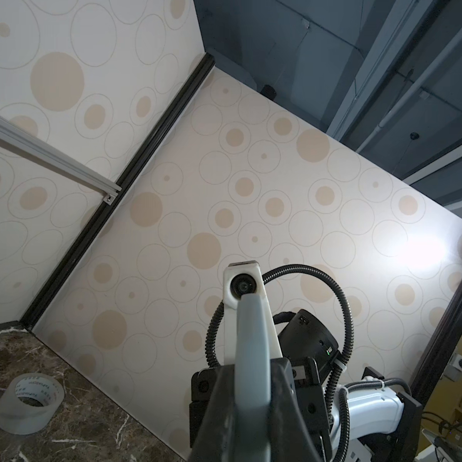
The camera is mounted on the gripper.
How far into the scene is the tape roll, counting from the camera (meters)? 0.47 meters
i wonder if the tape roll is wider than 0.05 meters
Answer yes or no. Yes
